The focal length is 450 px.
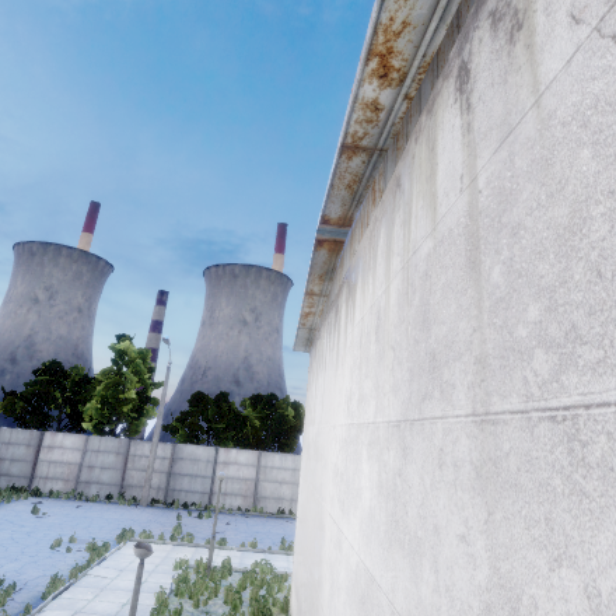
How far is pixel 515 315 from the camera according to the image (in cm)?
211

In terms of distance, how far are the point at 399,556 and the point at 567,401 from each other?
247 centimetres

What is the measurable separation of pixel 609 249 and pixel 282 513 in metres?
31.8

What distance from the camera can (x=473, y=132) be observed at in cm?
276

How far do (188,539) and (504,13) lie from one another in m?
22.8

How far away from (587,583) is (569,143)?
5.18 feet

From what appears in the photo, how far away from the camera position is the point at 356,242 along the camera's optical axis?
290 inches

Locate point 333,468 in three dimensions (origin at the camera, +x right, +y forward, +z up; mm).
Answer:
(420, 7553, -2577)

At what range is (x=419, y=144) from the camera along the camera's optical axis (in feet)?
13.2

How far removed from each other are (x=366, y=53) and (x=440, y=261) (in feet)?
6.72

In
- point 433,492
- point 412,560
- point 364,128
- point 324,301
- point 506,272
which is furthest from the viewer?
point 324,301

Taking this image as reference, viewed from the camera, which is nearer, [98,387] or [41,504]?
[41,504]

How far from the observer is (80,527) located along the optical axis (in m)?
22.1

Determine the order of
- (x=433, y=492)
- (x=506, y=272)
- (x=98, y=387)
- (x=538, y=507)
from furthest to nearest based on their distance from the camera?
1. (x=98, y=387)
2. (x=433, y=492)
3. (x=506, y=272)
4. (x=538, y=507)

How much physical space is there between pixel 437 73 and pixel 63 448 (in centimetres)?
3361

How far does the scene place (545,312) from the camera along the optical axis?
6.16ft

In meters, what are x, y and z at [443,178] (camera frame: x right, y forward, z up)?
(1.00, 3.28, 0.97)

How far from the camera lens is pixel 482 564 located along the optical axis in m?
2.27

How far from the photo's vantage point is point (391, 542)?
3.86m

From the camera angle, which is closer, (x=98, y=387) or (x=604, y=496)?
(x=604, y=496)

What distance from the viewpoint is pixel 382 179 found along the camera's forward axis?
18.3 ft

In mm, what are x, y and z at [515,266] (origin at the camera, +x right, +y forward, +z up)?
(988, 2138, 206)

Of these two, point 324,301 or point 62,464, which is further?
point 62,464
